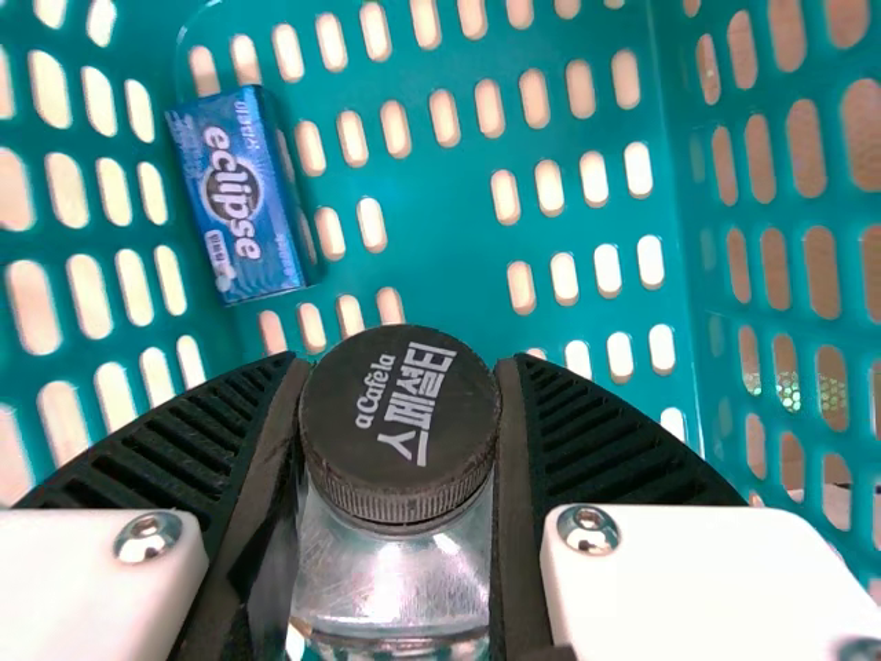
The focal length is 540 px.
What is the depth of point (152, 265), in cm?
18.8
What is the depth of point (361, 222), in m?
0.223
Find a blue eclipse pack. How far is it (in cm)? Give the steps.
Location: (242, 192)
Edges: (215, 95), (273, 293)
Apparent span = √((273 − 215)² + (293 − 95)²) = 206 px
Actual span ≈ 7.5 cm
Depth = focal length × actual span ÷ apparent span = 540 × 7.5 ÷ 206 = 19.7 cm
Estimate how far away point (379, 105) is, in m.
0.214
